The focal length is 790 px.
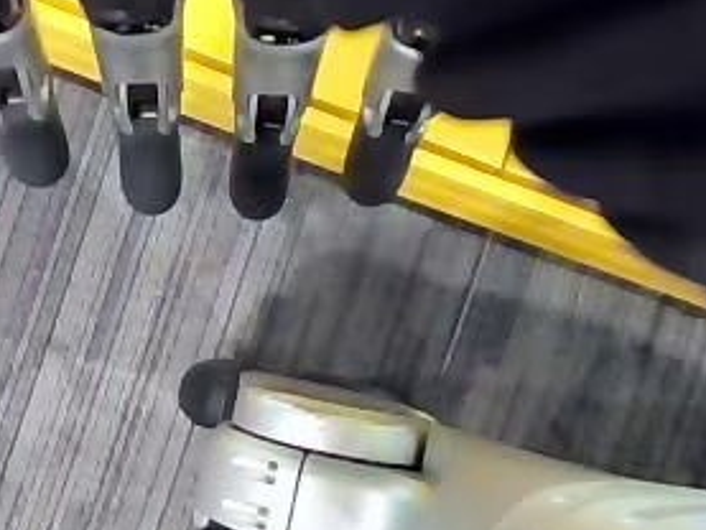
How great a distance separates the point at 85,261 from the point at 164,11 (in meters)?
0.50

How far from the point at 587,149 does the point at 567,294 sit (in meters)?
0.60

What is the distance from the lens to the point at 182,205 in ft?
1.97

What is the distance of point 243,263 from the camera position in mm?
608

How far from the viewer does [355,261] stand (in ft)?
2.05

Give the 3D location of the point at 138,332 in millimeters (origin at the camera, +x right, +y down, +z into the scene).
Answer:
(-163, 50, 589)

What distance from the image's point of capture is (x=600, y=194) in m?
0.08

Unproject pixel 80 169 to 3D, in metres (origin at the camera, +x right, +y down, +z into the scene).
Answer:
(-0.204, -0.074, 0.584)

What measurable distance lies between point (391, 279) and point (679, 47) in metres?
0.56

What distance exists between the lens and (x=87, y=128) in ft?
1.92

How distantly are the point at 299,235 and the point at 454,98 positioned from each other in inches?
21.11

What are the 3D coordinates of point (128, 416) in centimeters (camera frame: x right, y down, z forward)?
(-17.2, 11.6, 58.7)

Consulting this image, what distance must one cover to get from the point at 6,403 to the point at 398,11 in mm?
574

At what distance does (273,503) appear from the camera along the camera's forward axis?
0.28 m

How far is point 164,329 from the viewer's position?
1.947 ft

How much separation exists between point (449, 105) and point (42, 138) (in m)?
0.10

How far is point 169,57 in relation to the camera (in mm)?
141

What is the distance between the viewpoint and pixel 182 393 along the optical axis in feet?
1.93
